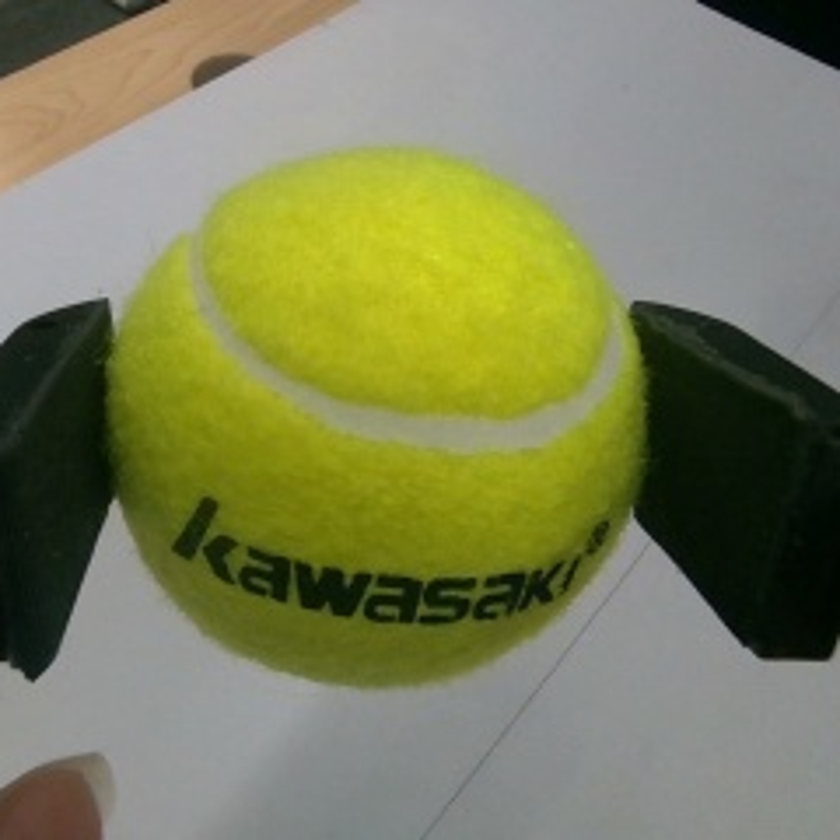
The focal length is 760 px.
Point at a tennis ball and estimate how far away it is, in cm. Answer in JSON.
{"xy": [376, 369], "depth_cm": 8.2}
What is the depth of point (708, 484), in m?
0.09
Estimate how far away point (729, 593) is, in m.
0.09
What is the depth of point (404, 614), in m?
0.09
